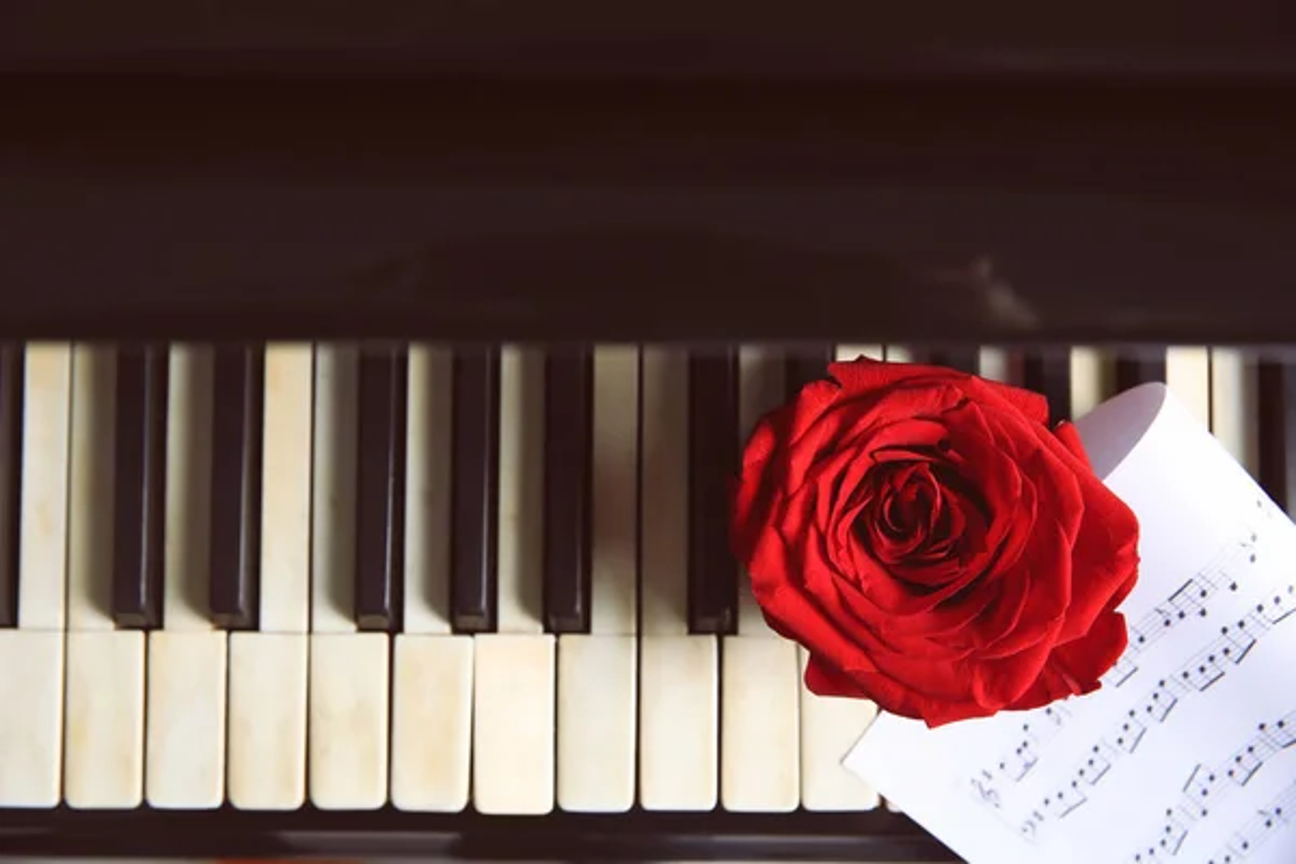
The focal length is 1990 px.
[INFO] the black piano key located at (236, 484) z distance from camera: 57.8 centimetres.
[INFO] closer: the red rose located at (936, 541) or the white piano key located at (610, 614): The red rose.
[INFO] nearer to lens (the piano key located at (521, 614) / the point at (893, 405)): The point at (893, 405).
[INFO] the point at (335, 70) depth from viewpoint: 43.7 centimetres.
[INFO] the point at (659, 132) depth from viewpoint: 44.1 centimetres.
